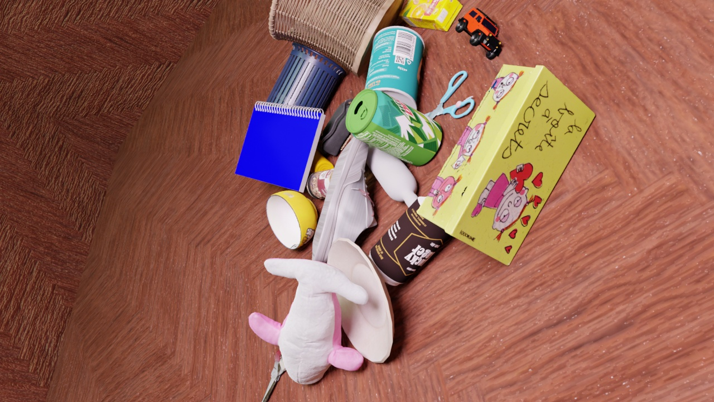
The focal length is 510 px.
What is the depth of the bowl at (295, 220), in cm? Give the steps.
Edges: (291, 190), (291, 249)
Actual size ~ 11.9 cm
Size in pixels = 249 - 190 = 59 px
Distance = focal length * actual size / size in pixels = 510 * 11.9 / 59 = 102.9 cm
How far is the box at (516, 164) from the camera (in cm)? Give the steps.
Edges: (558, 78), (458, 239)
Actual size ~ 23.5 cm
Size in pixels = sqrt((558 - 458)**2 + (239 - 78)**2) = 190 px
Distance = focal length * actual size / size in pixels = 510 * 23.5 / 190 = 63.1 cm
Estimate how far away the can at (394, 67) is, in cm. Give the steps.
Edges: (406, 27), (395, 98)
Actual size ~ 13.1 cm
Size in pixels = sqrt((406 - 395)**2 + (98 - 27)**2) = 72 px
Distance = focal length * actual size / size in pixels = 510 * 13.1 / 72 = 92.8 cm
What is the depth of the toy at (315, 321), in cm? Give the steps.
Edges: (308, 259), (308, 384)
Actual size ~ 19.3 cm
Size in pixels = 384 - 259 = 125 px
Distance = focal length * actual size / size in pixels = 510 * 19.3 / 125 = 78.7 cm
